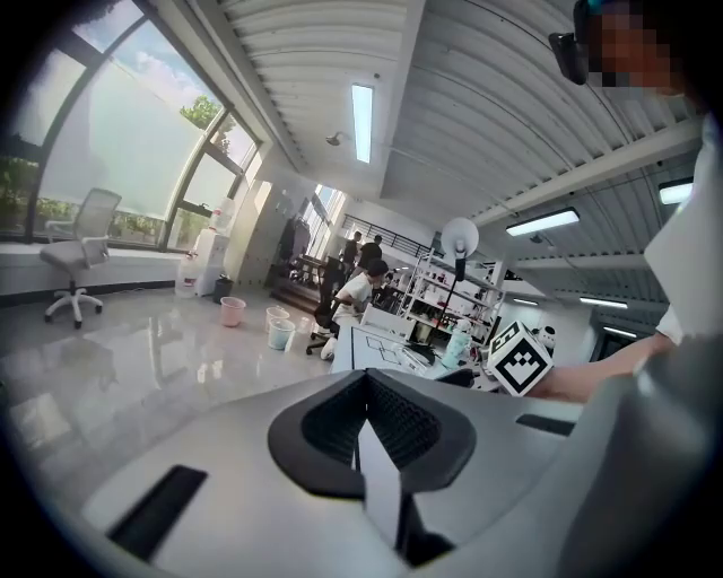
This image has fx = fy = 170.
As the crow flies, the point at (440, 148) to the pink bucket seen at (232, 311) is 3.07 m.
Measured from the camera, the point at (389, 187) is 3.19 m away.
Of the point at (380, 189) and the pink bucket seen at (232, 311), the lower depth value goes to the pink bucket seen at (232, 311).
A straight line from the point at (232, 326) to the point at (215, 210) would be 1.49 m long.
The point at (372, 187) lies at roughly 3.37 m from the camera.
